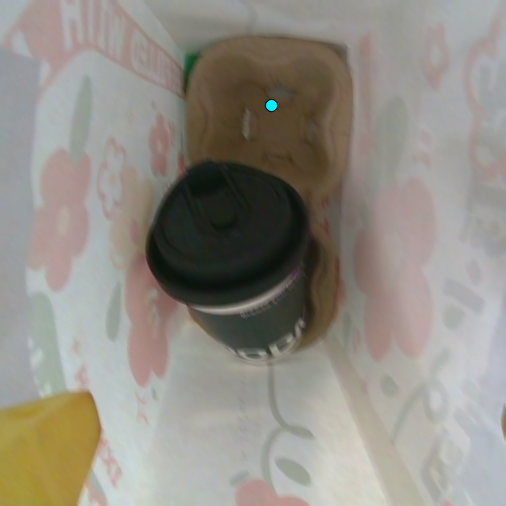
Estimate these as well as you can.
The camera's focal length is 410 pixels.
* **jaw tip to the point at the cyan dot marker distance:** 9 inches
